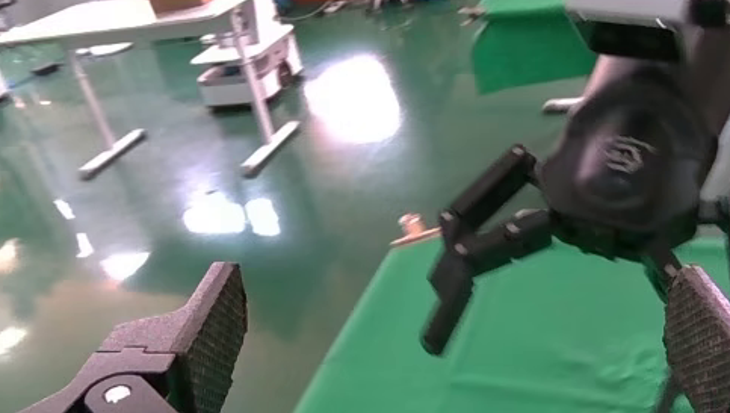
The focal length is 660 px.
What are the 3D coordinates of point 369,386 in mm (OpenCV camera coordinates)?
(6, 201, 725)

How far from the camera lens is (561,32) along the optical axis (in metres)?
1.738

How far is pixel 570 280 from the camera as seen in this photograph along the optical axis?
805mm

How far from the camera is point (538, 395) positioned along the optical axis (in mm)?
661

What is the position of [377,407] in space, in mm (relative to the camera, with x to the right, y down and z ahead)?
(14, 217, 696)

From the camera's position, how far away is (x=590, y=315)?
0.746 m

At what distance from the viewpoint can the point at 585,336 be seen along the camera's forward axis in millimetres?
719

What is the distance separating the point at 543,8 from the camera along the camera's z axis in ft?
5.678

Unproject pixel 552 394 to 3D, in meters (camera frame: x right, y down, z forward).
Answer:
(0.195, 0.195, 0.659)

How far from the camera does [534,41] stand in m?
1.771

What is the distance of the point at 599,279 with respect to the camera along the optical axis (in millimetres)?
796

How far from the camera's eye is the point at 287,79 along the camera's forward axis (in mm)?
4542
